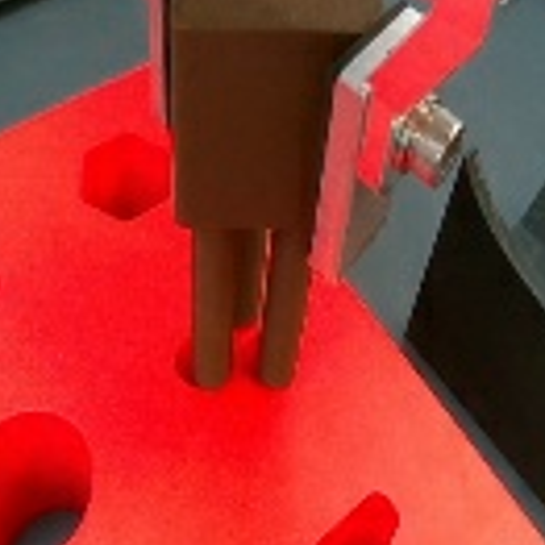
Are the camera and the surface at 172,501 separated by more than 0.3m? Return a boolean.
False

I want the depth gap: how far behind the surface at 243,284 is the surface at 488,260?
0.034m.

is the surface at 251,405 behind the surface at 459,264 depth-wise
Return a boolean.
False

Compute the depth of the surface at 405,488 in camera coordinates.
0.185m.

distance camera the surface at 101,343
0.197m.

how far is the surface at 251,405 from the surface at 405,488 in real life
0.047m.

